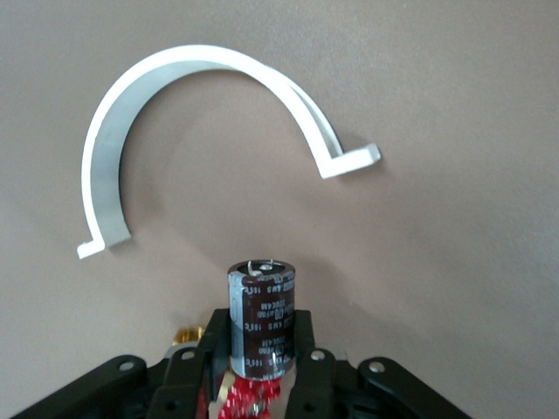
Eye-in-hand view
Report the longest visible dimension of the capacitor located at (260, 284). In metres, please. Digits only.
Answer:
0.05
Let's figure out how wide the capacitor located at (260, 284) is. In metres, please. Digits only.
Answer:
0.03
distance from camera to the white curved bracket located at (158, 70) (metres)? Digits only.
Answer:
0.18
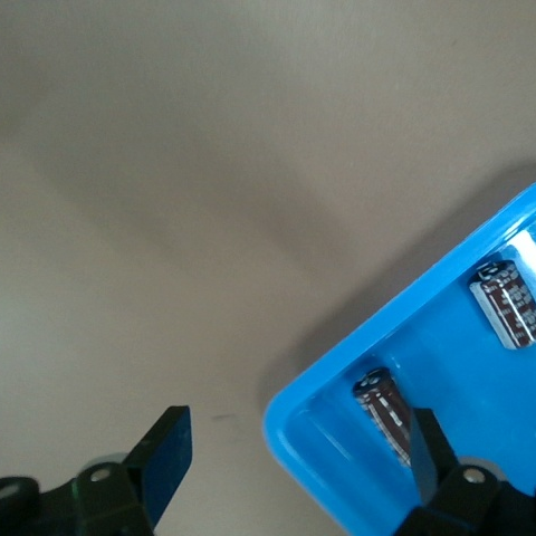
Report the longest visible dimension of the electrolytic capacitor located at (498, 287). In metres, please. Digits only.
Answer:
0.05
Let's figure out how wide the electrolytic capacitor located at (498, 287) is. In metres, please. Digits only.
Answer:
0.03
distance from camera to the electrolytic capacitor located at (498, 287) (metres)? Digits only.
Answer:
0.25
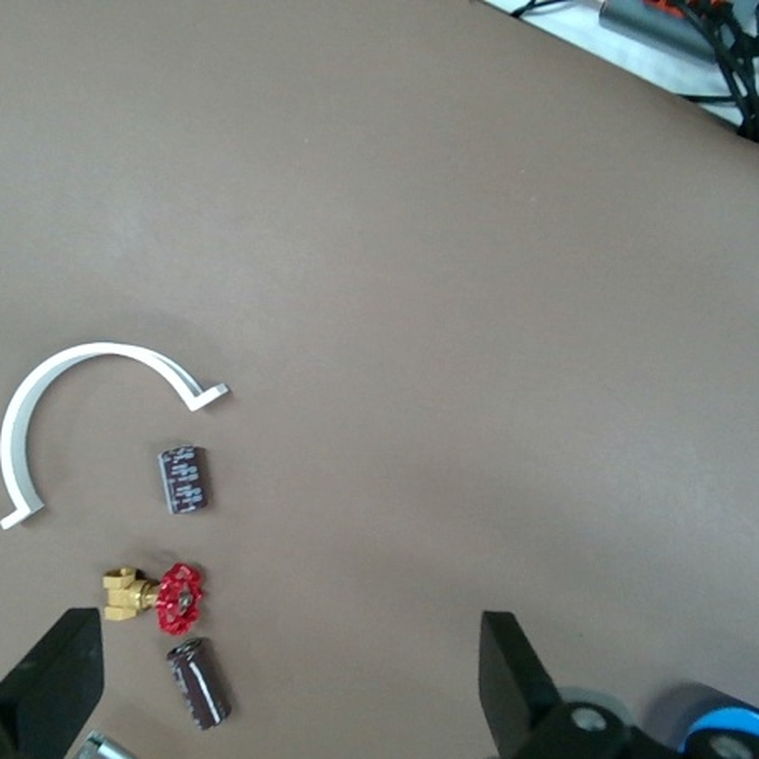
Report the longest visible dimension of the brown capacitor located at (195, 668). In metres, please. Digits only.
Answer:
0.07
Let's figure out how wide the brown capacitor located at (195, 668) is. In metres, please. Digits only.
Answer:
0.03
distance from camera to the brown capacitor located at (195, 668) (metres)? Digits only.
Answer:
0.49
